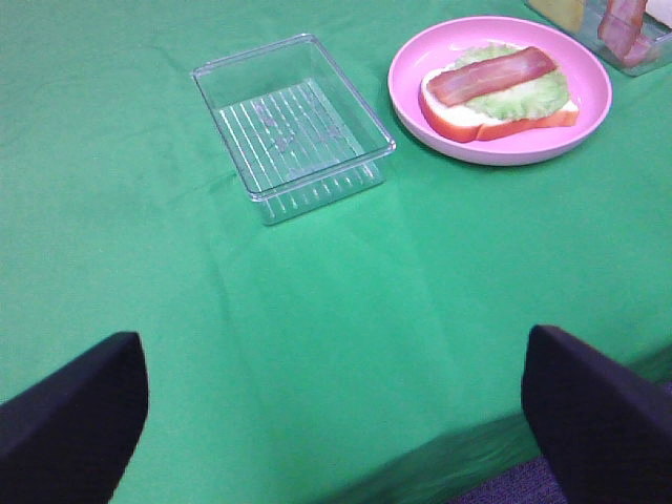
Is the separation between the surface at (274, 275) and the camera under 100cm? Return a boolean.
Answer:
true
Tell me whether the surface at (635, 453) is closer to the camera than the surface at (185, 408). Return a boolean.
Answer:
true
Between the surface at (274, 275) and the surface at (185, 408), how far is it (centimetres)?
Answer:
11.9
Tell me how far into the scene the surface at (482, 384) sits, measured from the camera. Give it in centimetres.
Answer:
36.1
